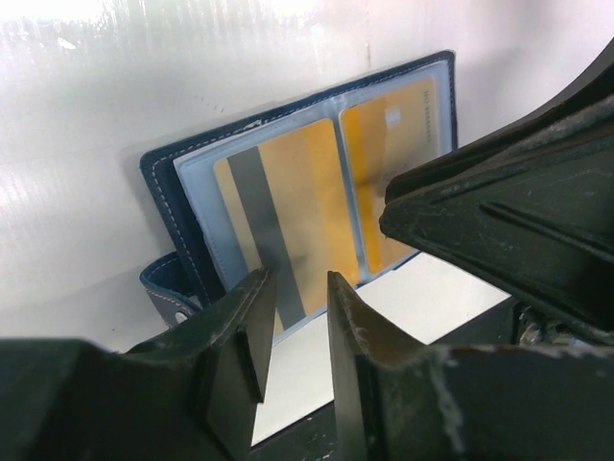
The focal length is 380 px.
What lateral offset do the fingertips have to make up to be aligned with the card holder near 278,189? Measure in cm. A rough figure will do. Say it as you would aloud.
left: one centimetre
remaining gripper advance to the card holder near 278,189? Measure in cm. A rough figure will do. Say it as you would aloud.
three centimetres
